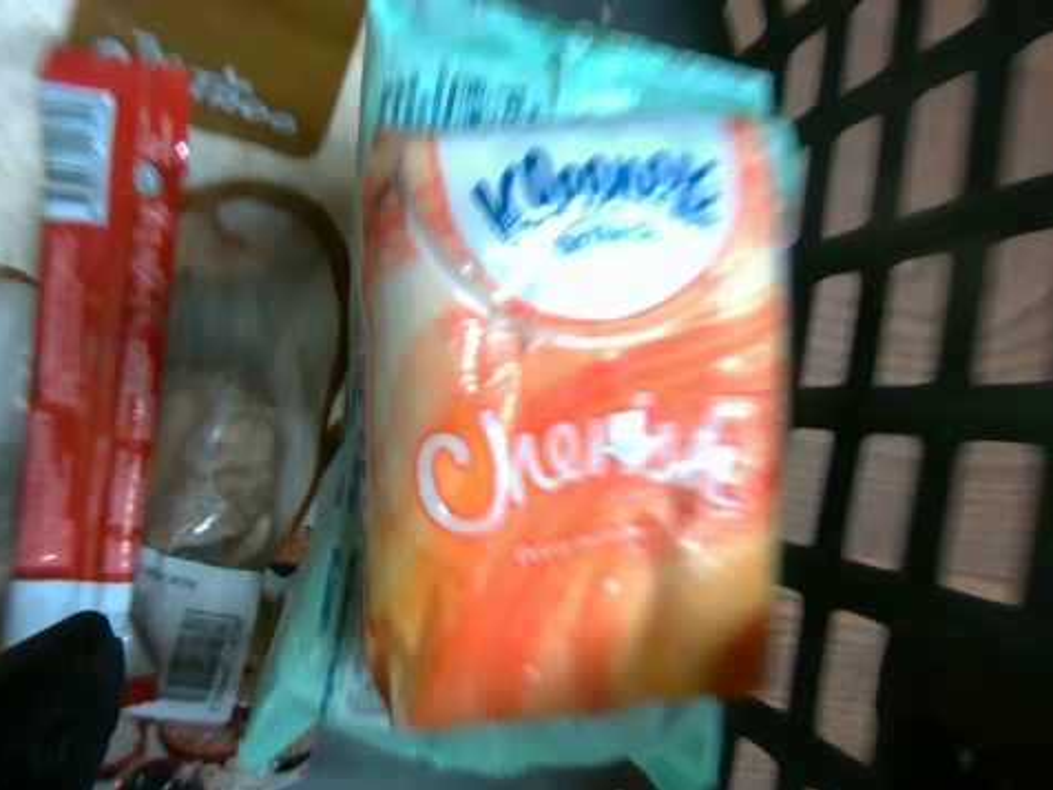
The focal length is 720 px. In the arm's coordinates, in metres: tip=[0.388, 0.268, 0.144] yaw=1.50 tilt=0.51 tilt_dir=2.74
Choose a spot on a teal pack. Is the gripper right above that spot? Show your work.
Teal pack: pixel (474, 65)
Going straight down, the gripper lands at: (482, 654)
Offset right in the image ≈ -0.001 m
Offset up in the image ≈ 0.085 m
Image right, in the arm's axes = (cos(yaw), sin(yaw)) = (cos(1.50), sin(1.50)) = (0.071, 0.997)
Image up, in the arm's axes = (-sin(yaw), cos(yaw)) = (-0.997, 0.071)
Move = offset right × image right + offset up × image up = -0.001 × (0.071, 0.997) + 0.085 × (-0.997, 0.071) = (-0.085, 0.005) m
New position = tip + move = (0.388, 0.268) + (-0.085, 0.005) = (0.303, 0.273) m
Length of the move = √((-0.085)² + 0.005²) = 0.085 m
Lined up (within 0.02 m)? 0.085 ≥ 0.02, so no
